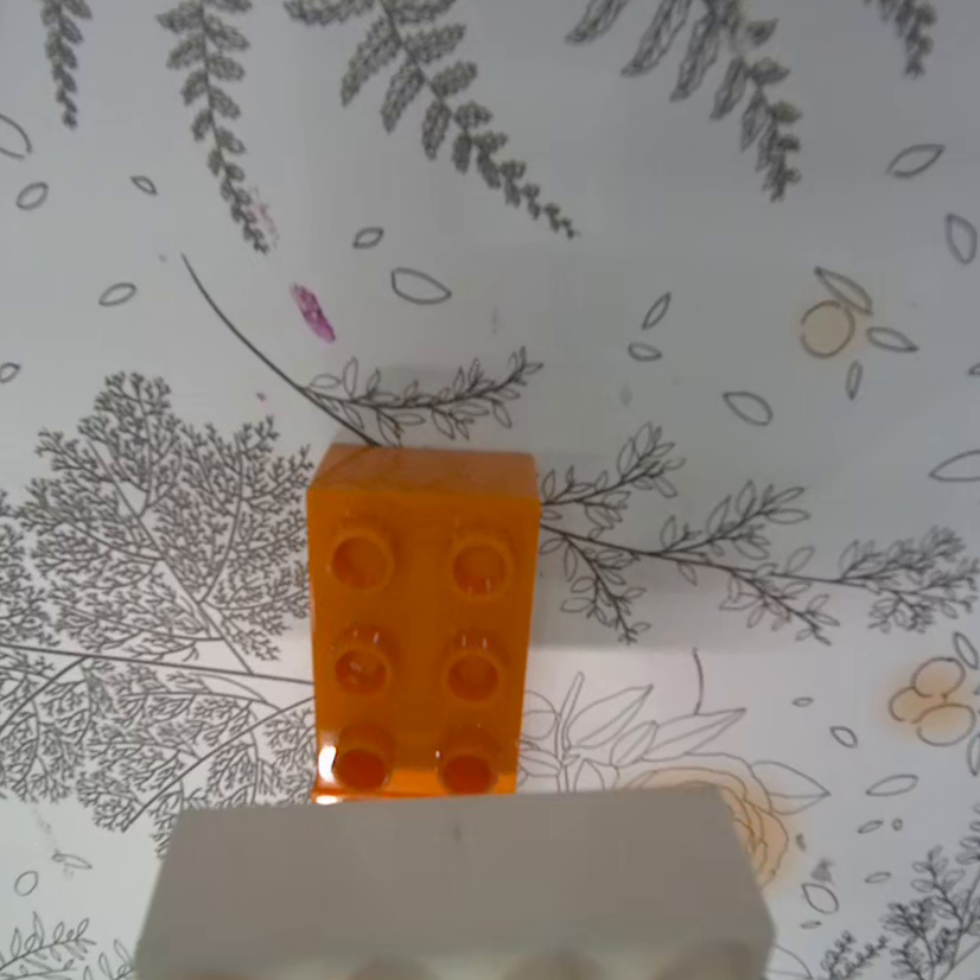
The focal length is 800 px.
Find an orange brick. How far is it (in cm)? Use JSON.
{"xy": [424, 523], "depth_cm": 10.6}
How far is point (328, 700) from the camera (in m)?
0.118
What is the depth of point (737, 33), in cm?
9.9
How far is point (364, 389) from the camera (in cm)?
11.9
